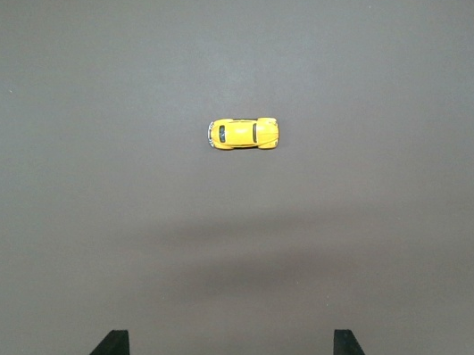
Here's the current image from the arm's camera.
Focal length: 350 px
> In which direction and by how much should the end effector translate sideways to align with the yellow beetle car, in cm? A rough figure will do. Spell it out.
Left by three centimetres.
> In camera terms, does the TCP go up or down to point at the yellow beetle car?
Up.
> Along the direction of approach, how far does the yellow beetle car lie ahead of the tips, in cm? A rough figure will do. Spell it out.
Thirty-eight centimetres.
